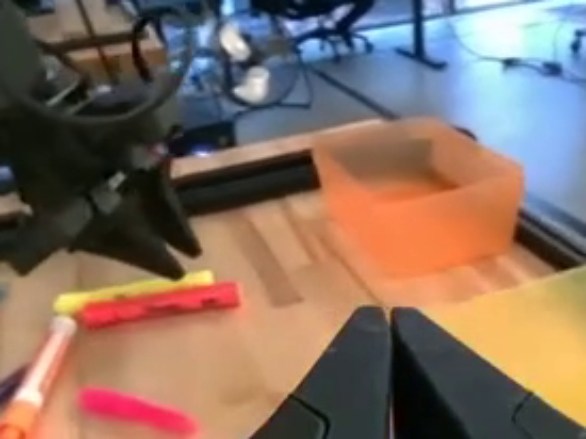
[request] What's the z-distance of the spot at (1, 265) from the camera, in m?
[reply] 0.646 m from the camera.
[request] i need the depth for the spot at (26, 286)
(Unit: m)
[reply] Close to 0.599 m.
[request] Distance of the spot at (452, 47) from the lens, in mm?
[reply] 4738 mm.
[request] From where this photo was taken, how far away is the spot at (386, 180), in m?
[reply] 0.693 m or so.
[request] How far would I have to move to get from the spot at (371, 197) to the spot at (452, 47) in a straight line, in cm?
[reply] I get 449.8 cm.
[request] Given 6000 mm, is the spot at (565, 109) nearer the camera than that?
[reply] Yes.
